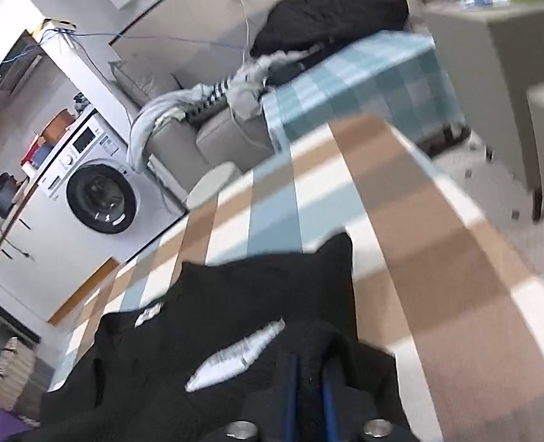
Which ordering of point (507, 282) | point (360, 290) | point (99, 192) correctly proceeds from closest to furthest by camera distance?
point (507, 282), point (360, 290), point (99, 192)

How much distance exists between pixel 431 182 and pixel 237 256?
244 millimetres

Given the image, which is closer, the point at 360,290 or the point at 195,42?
the point at 360,290

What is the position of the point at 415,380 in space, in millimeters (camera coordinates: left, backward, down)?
(-86, -171, 94)

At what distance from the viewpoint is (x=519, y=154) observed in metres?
0.584

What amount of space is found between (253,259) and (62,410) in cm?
41.1

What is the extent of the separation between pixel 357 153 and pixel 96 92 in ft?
6.830

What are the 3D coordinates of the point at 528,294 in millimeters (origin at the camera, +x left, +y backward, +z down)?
(-159, -161, 39)

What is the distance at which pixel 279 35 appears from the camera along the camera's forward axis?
164.7 cm

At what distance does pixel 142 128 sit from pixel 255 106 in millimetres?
655

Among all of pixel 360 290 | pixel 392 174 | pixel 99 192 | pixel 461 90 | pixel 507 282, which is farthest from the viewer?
pixel 99 192

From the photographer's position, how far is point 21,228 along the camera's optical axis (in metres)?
2.306

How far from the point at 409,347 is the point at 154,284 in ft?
1.449

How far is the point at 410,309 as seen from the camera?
0.212 meters

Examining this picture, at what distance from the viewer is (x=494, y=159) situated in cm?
91.3

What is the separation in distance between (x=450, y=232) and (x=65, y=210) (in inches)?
105.04

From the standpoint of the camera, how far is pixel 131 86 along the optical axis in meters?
1.998

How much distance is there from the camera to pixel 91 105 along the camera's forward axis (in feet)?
6.326

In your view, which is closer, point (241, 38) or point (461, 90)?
point (461, 90)

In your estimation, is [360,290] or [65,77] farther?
[65,77]

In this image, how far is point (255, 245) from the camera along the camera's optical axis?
16.17 inches

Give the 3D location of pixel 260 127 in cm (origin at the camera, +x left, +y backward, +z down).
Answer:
(6.8, -177.5, -50.8)

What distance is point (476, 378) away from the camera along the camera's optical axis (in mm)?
148
